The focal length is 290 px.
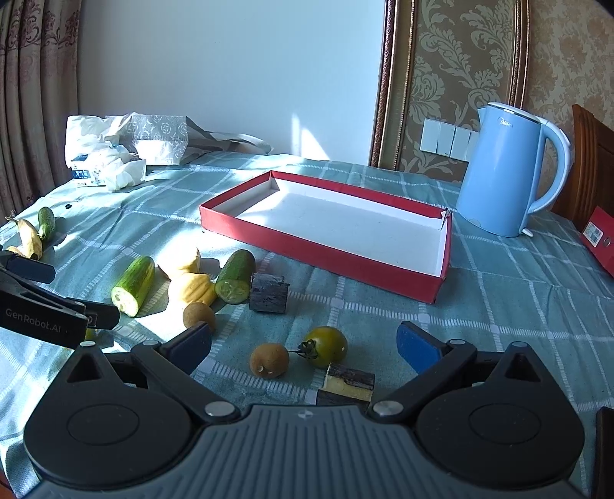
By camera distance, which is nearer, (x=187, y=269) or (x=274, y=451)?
(x=274, y=451)

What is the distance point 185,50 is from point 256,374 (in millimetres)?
997

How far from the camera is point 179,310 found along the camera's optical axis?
260 millimetres

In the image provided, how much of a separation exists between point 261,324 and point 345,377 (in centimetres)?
10.3

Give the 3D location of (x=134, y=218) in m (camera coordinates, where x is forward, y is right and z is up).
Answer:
(0.402, -0.274, 0.060)

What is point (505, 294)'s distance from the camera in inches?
11.94

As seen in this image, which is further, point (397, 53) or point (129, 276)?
point (397, 53)

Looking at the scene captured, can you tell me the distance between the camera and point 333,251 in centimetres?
29.9

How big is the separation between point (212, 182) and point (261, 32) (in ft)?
1.76

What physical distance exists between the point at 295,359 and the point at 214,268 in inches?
5.98

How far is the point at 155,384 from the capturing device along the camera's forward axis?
0.219 ft

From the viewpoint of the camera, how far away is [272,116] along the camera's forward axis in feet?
2.67

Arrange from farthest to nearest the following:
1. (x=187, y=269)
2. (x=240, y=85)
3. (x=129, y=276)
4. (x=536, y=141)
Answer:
(x=240, y=85) → (x=536, y=141) → (x=187, y=269) → (x=129, y=276)

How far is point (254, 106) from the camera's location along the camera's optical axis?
802 millimetres

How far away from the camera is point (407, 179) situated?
623 mm

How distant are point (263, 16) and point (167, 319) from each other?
858mm

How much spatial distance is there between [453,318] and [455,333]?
0.87 inches

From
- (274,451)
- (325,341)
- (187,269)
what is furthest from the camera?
(187,269)

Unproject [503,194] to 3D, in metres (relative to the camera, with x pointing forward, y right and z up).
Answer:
(0.411, 0.352, 0.109)

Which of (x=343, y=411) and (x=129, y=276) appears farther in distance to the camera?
(x=129, y=276)

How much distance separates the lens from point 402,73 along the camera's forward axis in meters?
0.59

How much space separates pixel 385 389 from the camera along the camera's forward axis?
20.4 cm

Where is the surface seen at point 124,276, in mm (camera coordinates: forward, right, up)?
(249, -182, -21)
